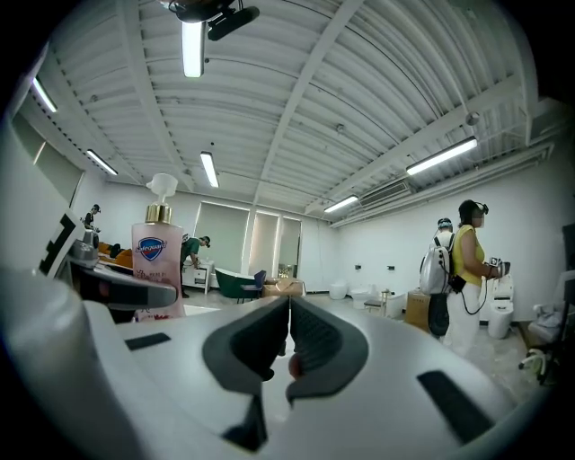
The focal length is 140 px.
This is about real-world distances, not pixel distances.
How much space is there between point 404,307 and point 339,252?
307.5cm

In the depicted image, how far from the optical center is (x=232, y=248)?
4111 mm

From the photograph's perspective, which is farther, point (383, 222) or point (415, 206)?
point (383, 222)

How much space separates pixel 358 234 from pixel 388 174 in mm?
2482

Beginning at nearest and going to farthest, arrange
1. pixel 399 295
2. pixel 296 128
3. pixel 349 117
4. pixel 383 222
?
pixel 349 117 → pixel 296 128 → pixel 399 295 → pixel 383 222

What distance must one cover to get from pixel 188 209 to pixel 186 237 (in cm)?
165.0

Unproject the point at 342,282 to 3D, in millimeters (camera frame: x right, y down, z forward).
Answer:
(1695, 1735, 4292)

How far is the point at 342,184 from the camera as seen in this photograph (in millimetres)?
2957

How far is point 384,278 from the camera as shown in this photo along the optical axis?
326.9cm

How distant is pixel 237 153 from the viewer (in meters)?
2.326

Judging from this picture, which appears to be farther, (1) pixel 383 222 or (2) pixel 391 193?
(1) pixel 383 222

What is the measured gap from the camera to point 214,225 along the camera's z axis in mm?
4014

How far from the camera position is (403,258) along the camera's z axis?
9.394 ft

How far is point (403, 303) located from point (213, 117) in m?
5.191

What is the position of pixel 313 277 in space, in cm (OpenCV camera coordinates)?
(76.5, 170.5, 487.4)

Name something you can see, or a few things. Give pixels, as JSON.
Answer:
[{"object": "bottle", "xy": [159, 261]}]

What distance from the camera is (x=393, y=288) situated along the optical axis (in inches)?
115.60

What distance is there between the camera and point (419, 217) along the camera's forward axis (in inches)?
102.68
